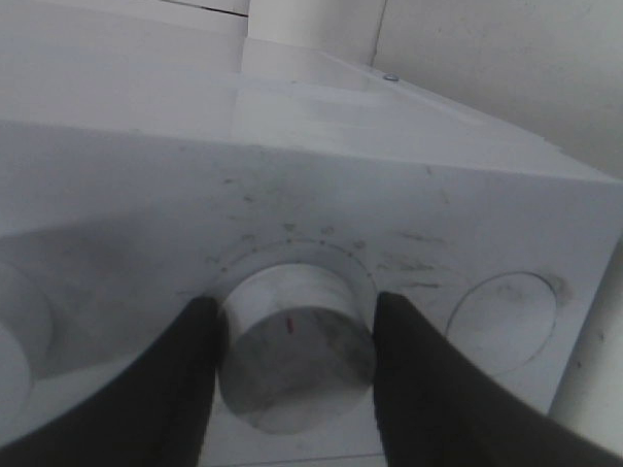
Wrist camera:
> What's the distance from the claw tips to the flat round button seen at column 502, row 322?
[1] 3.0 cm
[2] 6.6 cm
[2] 6.6 cm
